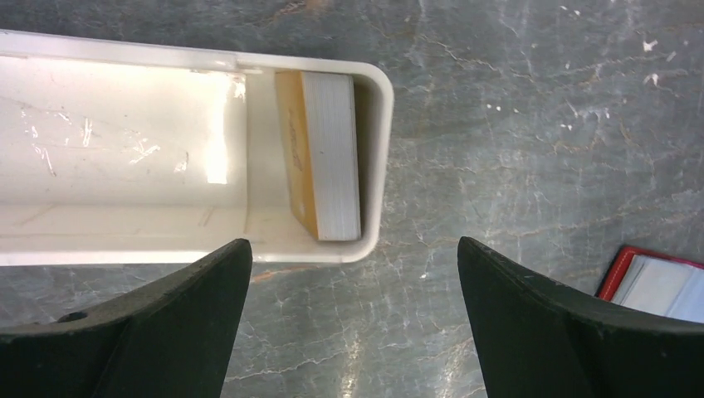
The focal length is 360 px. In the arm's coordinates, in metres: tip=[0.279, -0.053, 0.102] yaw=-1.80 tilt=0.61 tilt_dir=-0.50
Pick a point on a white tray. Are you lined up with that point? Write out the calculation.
White tray: at (143, 178)
Going straight down, the gripper lands at: (340, 217)
Offset right in the image ≈ -0.108 m
Offset up in the image ≈ 0.014 m
Image right, in the arm's axes = (cos(yaw), sin(yaw)) = (cos(-1.80), sin(-1.80)) = (-0.227, -0.974)
Image up, in the arm's axes = (-sin(yaw), cos(yaw)) = (0.974, -0.227)
Move = offset right × image right + offset up × image up = -0.108 × (-0.227, -0.974) + 0.014 × (0.974, -0.227) = (0.038, 0.102) m
Goal = tip + move = (0.279, -0.053) + (0.038, 0.102) = (0.317, 0.049) m
Length of the move = √(0.038² + 0.102²) = 0.109 m
Lined up (within 0.02 m)? 0.109 ≥ 0.02, so no
